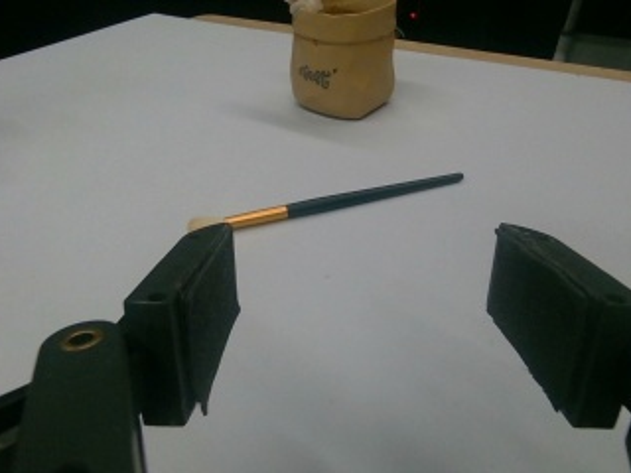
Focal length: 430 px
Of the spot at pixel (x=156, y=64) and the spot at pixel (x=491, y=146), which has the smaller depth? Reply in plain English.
Of the two, the spot at pixel (x=156, y=64) and the spot at pixel (x=491, y=146), the one nearest the camera is the spot at pixel (x=491, y=146).
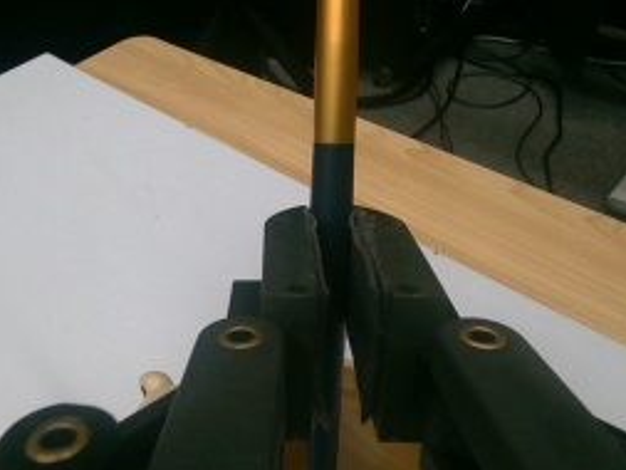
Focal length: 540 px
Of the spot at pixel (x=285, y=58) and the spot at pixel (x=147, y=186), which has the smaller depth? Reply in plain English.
Of the two, the spot at pixel (x=285, y=58) and the spot at pixel (x=147, y=186), the one nearest the camera is the spot at pixel (x=147, y=186).
